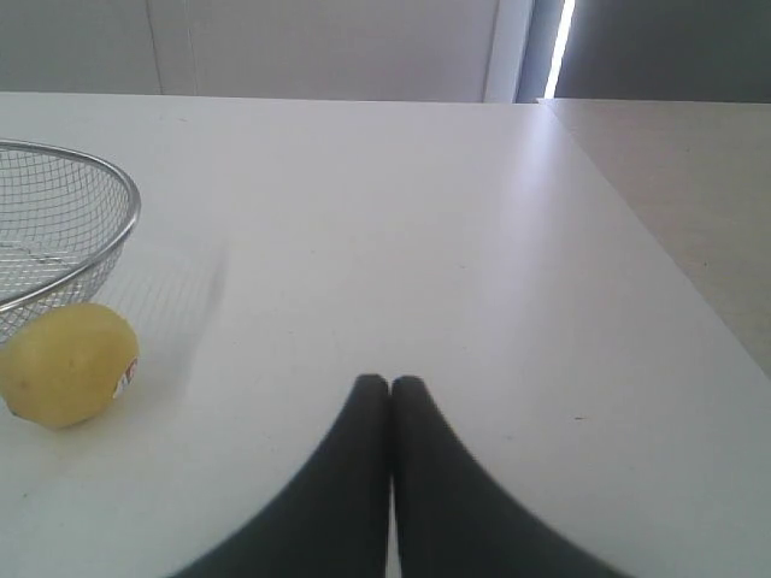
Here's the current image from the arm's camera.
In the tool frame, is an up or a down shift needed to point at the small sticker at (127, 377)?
down
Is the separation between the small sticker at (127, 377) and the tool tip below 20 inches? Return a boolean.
true
